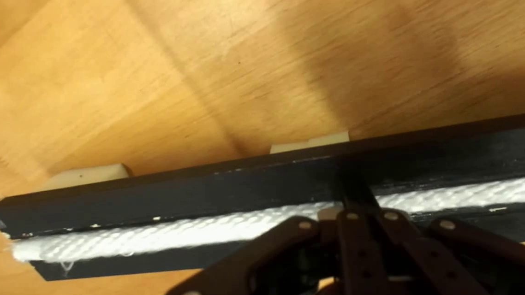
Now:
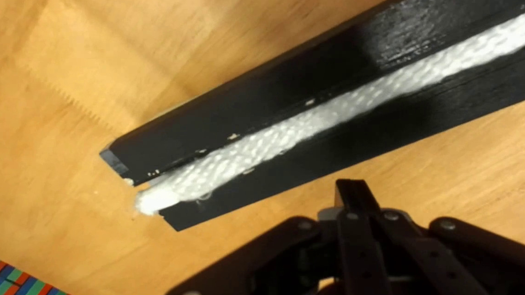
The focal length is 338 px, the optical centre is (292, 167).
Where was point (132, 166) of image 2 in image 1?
[10, 226]
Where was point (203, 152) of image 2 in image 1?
[71, 229]
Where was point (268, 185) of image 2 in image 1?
[125, 265]
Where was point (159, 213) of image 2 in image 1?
[30, 263]
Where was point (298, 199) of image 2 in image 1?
hidden
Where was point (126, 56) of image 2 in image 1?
[39, 123]
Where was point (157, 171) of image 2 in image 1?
[30, 234]
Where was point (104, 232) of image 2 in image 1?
[2, 250]
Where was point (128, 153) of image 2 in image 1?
[7, 215]
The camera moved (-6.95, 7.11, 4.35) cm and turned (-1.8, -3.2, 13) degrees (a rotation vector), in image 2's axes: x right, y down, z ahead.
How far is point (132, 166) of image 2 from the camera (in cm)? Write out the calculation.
In image 1: (10, 226)
Lens distortion: small
Without the rotation = (10, 226) rotated by (1.8, 3.2, -13) degrees = (60, 270)
Parallax in y = 270 − 166 = 104 px
Pixels from centre = 270 − 167 = 103 px
Depth = (focal length × move down − pixels from centre × move ahead) / parallax = (338 × 7.11 − 103 × 4.35) / 104 = (2403.18 − 448.05) / 104 = 1955.13 / 104 = 18.8 cm
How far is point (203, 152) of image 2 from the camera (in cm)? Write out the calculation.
In image 1: (71, 229)
Lens distortion: small
Without the rotation = (71, 229) rotated by (1.8, 3.2, -13) degrees = (116, 260)
Parallax in y = 260 − 152 = 108 px
Pixels from centre = 260 − 167 = 93 px
Depth = (focal length × move down − pixels from centre × move ahead) / parallax = (338 × 7.11 − 93 × 4.35) / 108 = (2403.18 − 404.55) / 108 = 1998.63 / 108 = 18.5 cm
